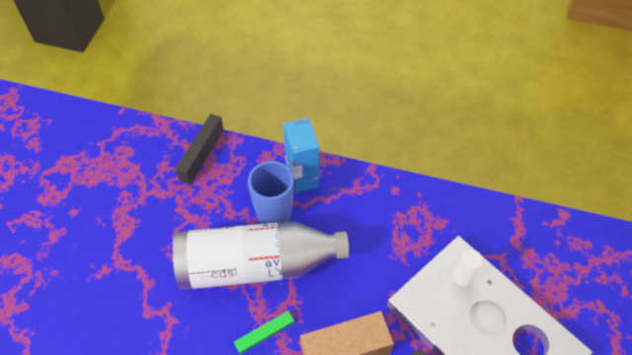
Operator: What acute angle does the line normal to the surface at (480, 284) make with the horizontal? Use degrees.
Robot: 90 degrees
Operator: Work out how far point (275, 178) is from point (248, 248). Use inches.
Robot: 4.1 inches
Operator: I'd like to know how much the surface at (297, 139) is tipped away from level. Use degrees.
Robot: 0 degrees
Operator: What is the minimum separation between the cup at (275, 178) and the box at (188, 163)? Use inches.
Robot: 3.6 inches
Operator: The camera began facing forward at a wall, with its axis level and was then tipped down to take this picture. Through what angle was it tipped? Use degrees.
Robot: 58 degrees
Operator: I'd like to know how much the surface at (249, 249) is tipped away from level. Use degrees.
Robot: 18 degrees
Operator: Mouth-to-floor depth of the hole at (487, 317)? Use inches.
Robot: 0.4 inches
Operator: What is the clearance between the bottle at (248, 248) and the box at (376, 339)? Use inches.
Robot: 2.7 inches
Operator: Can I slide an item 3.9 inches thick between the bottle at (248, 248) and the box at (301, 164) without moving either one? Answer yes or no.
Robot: No
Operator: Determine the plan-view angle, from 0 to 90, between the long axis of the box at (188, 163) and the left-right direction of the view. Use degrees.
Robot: 67 degrees
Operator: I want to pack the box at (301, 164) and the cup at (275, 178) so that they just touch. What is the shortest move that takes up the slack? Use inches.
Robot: 0.5 inches
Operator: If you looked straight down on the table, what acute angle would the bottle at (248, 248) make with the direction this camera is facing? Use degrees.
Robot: 83 degrees
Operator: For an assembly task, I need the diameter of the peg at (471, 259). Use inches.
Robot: 0.9 inches
